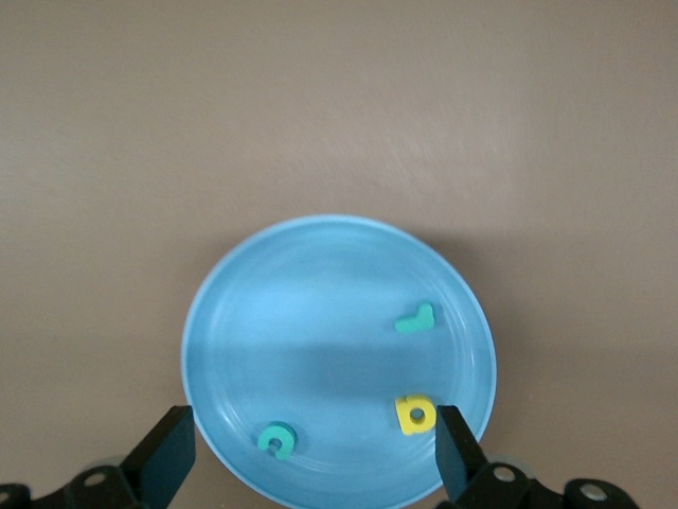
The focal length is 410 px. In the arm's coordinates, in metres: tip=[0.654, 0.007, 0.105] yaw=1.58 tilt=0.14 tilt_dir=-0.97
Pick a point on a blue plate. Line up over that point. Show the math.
Blue plate: at (318, 286)
Going straight down, the gripper lands at: (345, 327)
Error right in the image ~ -0.017 m
Error up in the image ~ 0.027 m
Image right, in the arm's axes = (cos(yaw), sin(yaw)) = (cos(1.58), sin(1.58)) = (-0.009, 1.000)
Image up, in the arm's axes = (-sin(yaw), cos(yaw)) = (-1.000, -0.009)
Move = error right * image right + error up * image up = -0.017 * (-0.009, 1.000) + 0.027 * (-1.000, -0.009) = (-0.027, -0.017) m
New position = tip + move = (0.654, 0.007) + (-0.027, -0.017) = (0.627, -0.010) m
Distance to move = sqrt((-0.027)**2 + (-0.017)**2) = 0.032 m
Lined up to begin with (within 0.02 m)? 0.032 >= 0.02, so no
